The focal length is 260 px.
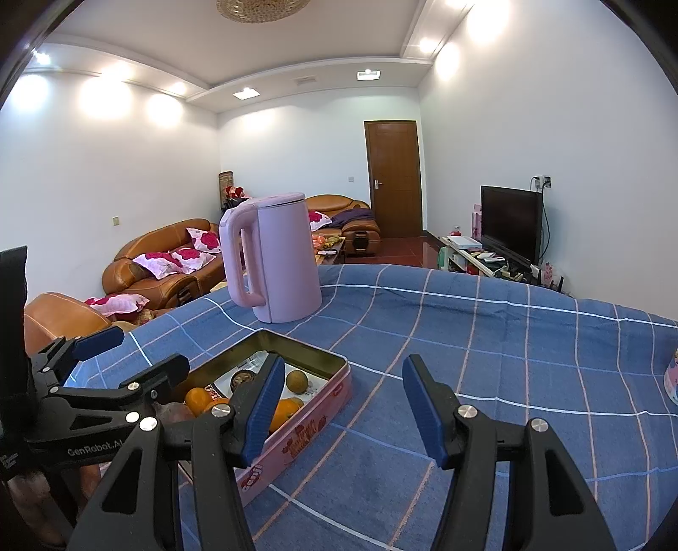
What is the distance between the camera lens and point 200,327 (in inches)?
16.59

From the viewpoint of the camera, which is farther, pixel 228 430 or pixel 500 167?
pixel 500 167

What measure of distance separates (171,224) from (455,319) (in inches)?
139.93

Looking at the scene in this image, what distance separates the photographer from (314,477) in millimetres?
185

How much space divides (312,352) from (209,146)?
4663 mm

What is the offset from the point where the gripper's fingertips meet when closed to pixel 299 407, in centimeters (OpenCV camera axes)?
(-3.9, 6.8, 8.7)

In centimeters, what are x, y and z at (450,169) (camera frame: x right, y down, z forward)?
(136.1, -153.0, 280.0)

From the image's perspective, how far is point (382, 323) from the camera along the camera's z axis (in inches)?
16.28

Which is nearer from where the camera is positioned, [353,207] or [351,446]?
[351,446]

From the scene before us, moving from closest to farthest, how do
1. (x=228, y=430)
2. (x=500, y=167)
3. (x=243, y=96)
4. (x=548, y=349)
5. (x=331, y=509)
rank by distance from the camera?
(x=228, y=430) < (x=331, y=509) < (x=548, y=349) < (x=500, y=167) < (x=243, y=96)

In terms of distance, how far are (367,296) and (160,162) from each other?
11.659 feet

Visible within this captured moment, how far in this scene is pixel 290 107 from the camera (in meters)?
3.560

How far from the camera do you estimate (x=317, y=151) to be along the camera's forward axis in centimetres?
385.5

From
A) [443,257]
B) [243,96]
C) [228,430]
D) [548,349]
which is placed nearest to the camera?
[228,430]

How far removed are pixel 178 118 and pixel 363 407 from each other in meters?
4.323

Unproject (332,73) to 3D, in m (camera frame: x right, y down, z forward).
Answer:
(-0.133, -3.224, 2.846)

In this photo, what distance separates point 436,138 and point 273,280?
374.0 cm

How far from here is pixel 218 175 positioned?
386.3 centimetres

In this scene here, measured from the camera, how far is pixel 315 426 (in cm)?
22.6

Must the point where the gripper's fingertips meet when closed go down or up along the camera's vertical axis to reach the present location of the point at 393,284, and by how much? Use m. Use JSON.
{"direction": "up", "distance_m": 0.050}

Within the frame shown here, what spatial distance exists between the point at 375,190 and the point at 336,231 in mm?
1373

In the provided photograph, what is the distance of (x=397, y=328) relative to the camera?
398 mm

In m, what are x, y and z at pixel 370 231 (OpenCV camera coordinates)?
(0.371, -0.780, 3.294)

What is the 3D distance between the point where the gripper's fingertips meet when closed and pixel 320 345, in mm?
249

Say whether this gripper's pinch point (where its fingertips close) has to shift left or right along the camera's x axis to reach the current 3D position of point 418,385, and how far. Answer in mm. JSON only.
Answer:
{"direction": "right", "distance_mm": 29}

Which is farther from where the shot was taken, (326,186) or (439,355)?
(326,186)

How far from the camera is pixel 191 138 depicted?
3.017 meters
